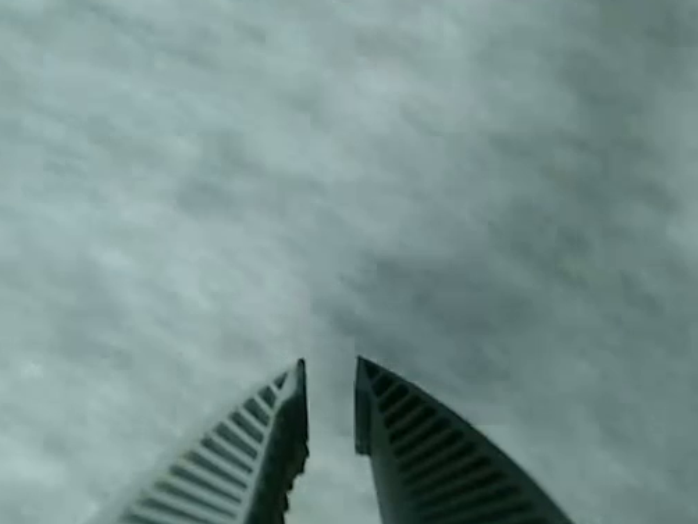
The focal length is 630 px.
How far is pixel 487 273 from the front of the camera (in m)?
0.137

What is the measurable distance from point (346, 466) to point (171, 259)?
0.063 meters

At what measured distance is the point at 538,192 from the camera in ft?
0.437

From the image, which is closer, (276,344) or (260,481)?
(260,481)

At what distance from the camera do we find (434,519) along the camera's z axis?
8.3 cm

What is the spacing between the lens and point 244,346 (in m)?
0.142

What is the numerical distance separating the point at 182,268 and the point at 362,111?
2.02 inches

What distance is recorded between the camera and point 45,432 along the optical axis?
0.148m

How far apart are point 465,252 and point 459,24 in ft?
0.155

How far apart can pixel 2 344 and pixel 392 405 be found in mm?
91

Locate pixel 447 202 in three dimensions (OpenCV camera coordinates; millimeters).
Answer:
(21, -13, 134)

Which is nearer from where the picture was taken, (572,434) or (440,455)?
(440,455)

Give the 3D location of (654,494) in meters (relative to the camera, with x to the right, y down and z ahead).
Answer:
(0.073, 0.056, 0.148)

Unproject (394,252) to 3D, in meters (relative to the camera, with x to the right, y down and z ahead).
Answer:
(0.010, -0.002, 0.137)

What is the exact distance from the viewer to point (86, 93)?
132 millimetres

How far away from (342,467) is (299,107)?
83mm

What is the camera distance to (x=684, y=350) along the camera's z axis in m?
0.140

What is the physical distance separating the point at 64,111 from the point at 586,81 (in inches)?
4.24

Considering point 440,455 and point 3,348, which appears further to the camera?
point 3,348

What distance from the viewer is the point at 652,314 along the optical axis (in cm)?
13.8

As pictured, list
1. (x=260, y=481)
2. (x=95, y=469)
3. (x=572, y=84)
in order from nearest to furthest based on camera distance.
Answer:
(x=260, y=481) → (x=572, y=84) → (x=95, y=469)

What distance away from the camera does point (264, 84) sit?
131mm

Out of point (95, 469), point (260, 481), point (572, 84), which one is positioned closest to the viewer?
point (260, 481)
